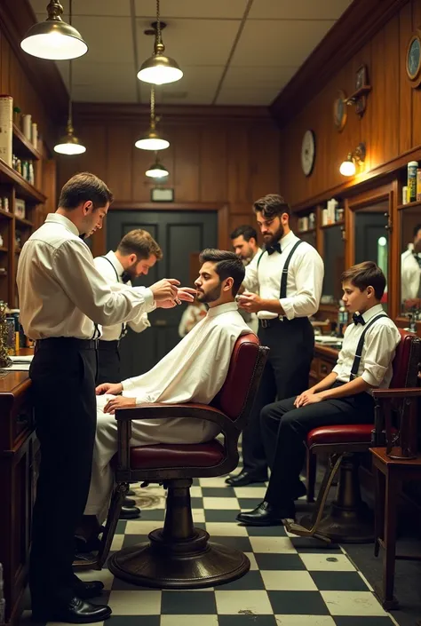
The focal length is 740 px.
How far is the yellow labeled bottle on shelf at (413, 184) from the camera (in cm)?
404.7
